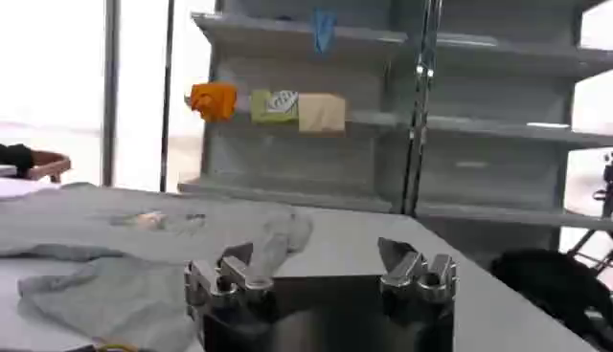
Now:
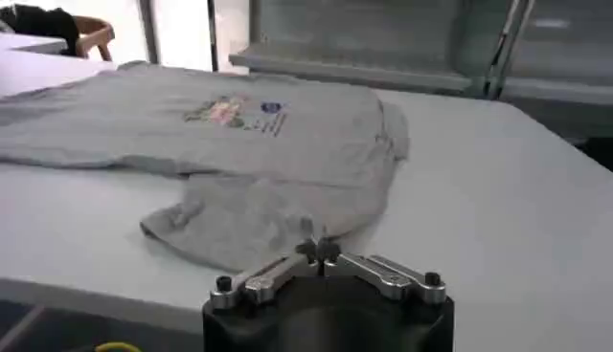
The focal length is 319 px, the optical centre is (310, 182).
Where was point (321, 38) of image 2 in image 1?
[265, 171]
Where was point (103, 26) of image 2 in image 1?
[61, 159]
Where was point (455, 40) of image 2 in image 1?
[377, 173]
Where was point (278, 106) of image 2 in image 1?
[202, 216]
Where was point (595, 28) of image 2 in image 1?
[479, 165]
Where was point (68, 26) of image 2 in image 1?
[25, 158]
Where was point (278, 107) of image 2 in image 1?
[202, 217]
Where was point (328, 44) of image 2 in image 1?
[271, 176]
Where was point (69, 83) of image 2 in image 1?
[6, 197]
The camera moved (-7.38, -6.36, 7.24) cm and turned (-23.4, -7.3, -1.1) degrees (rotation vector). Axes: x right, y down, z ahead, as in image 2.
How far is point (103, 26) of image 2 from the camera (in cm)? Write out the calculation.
Match in image 1: (61, 159)
Lens distortion: small
Corrected for the turn = (61, 159) rotated by (23.4, 7.3, 1.1) degrees = (98, 20)
Shift in y = 20 - 26 = -6 px, too small to triangulate
Depth ≈ 164.6 cm
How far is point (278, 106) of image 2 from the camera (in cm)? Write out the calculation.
Match in image 1: (202, 216)
Lens distortion: small
Corrected for the turn = (202, 216) rotated by (23.4, 7.3, 1.1) degrees = (243, 82)
Shift in x = 243 - 278 = -35 px
Pixels from centre = 243 - 310 = -67 px
Depth = (focal length * move right - pixels from centre * move ahead) / shift = (319 * (-7.38) - (-67) * 7.24) / (-35) = (-2354.22 - (-485.08)) / (-35) = -1869.14 / (-35) = 53.4 cm
